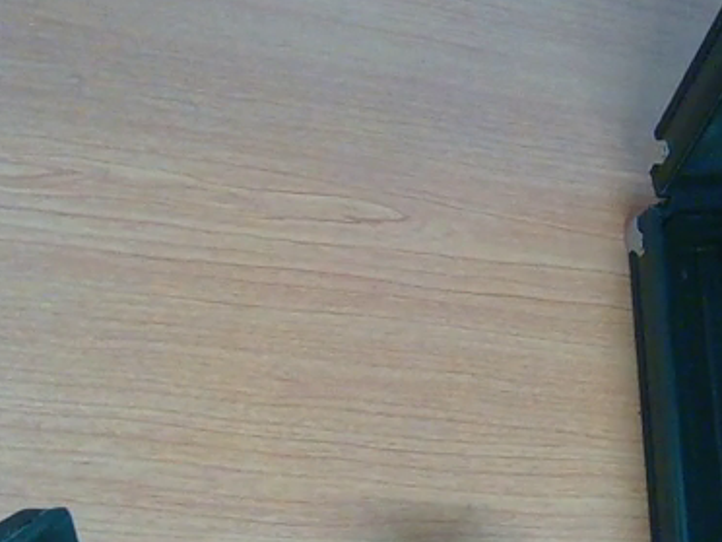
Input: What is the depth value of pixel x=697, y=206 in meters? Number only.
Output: 0.359
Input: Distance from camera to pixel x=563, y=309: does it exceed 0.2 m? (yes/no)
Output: yes
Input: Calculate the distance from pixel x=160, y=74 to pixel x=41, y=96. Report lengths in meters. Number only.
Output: 0.059
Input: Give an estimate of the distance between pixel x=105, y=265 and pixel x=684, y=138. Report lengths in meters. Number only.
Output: 0.279
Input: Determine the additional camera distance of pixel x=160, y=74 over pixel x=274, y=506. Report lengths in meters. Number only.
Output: 0.057
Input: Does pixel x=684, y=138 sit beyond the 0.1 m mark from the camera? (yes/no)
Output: yes
